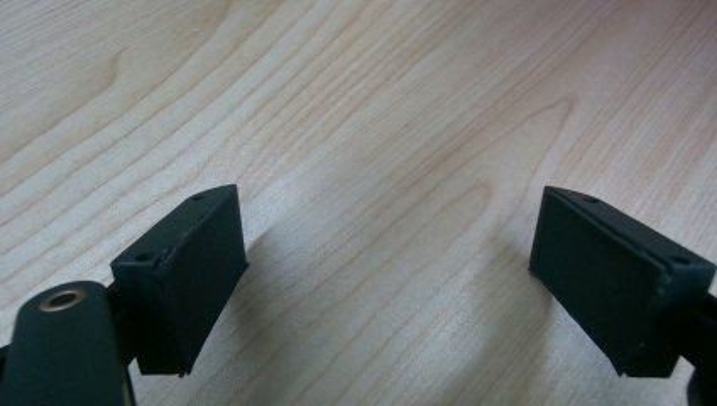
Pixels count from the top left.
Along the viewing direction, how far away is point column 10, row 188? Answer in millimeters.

Roughly 111 mm.

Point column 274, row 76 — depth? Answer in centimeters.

Roughly 13.1 cm.

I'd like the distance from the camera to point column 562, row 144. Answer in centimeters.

Roughly 11.8 cm.

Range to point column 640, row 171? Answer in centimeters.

Roughly 11.4 cm.

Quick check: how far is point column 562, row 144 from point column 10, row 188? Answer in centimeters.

Roughly 17.2 cm.

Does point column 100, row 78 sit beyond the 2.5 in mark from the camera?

Yes.

